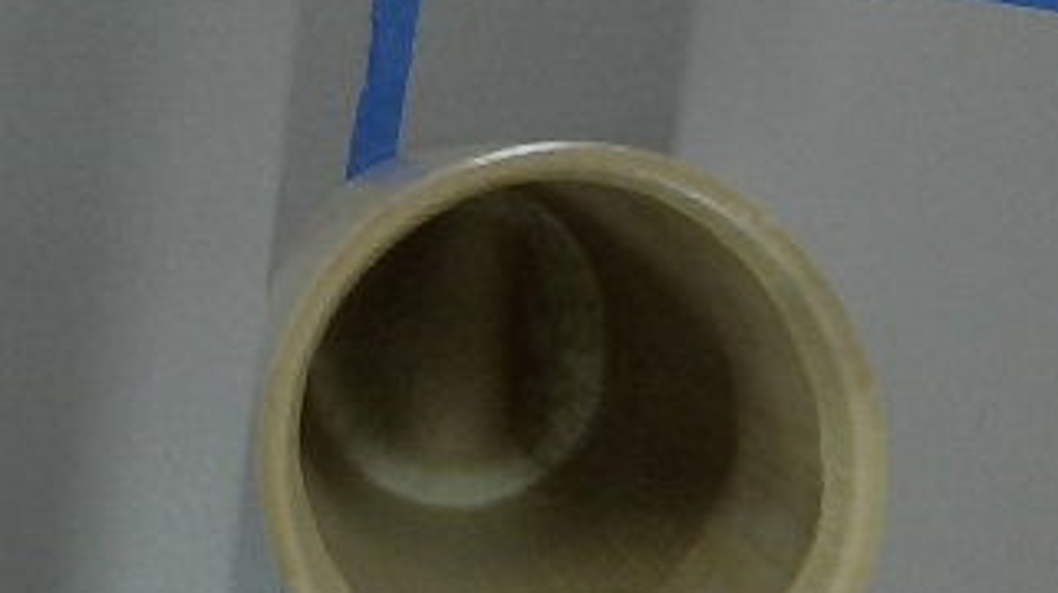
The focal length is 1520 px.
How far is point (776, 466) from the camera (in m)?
0.220
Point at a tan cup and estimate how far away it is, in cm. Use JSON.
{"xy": [575, 449], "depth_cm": 31.2}
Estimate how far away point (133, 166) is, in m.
0.324
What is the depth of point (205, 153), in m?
0.324
